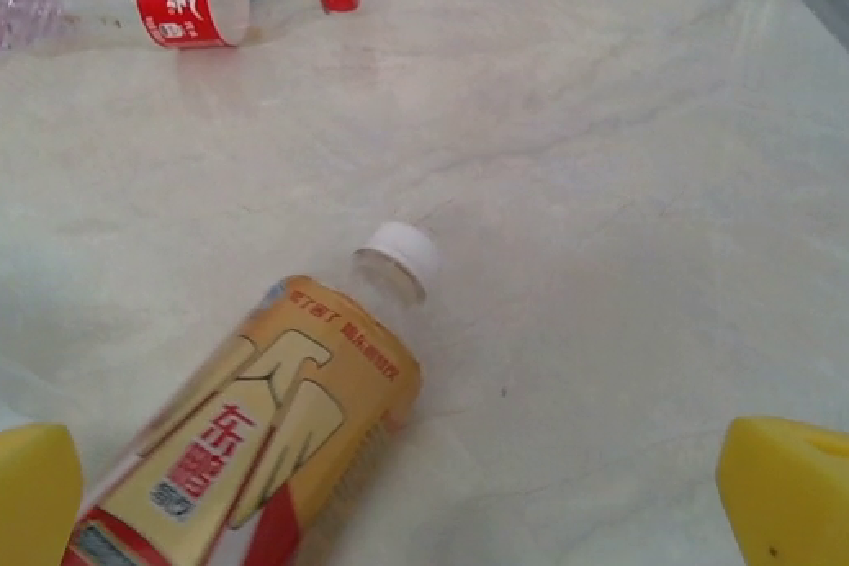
Does a push to the right in the image carry the white cap @ (403, 242) toward or away from the bottle @ (224, 504)? away from
After a horizontal mirror of the image, is the white cap @ (403, 242) found to the left or right of the bottle @ (224, 504)? left
In image coordinates where y increases downward, which object has the bigger y value: the bottle @ (224, 504) or the white cap @ (403, 242)? the bottle
